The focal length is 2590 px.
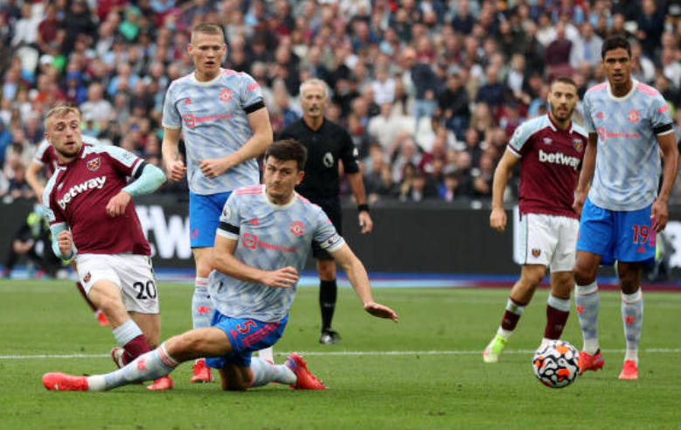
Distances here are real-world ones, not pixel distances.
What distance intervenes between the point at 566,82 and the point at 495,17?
27.8m

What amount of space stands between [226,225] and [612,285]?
1074 inches

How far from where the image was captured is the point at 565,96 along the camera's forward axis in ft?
71.4

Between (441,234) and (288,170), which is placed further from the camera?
(441,234)

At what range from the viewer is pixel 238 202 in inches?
631

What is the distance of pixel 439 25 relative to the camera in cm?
5103

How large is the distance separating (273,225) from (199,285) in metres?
2.11

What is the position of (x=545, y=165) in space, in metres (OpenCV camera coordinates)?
(1.75, -0.42, 22.11)

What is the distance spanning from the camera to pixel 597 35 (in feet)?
154

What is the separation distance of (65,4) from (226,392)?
42.3 m

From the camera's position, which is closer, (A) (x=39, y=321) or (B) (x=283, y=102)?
(A) (x=39, y=321)

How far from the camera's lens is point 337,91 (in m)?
49.1

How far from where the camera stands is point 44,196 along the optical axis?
17.7m

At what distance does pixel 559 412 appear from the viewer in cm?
1501

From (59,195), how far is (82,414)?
13.2 feet

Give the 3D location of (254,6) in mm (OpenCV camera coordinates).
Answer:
(-1788, -4352, 53969)

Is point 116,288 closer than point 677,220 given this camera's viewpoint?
Yes

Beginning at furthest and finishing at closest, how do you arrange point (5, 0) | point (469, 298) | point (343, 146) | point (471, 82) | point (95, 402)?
point (5, 0), point (471, 82), point (469, 298), point (343, 146), point (95, 402)

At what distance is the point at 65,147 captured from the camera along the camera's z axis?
17.5 metres

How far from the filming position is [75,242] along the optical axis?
57.2ft

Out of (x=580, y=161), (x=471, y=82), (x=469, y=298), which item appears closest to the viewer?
(x=580, y=161)

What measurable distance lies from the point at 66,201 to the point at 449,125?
1184 inches

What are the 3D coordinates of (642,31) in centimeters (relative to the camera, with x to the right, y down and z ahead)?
(546, -332, 4684)
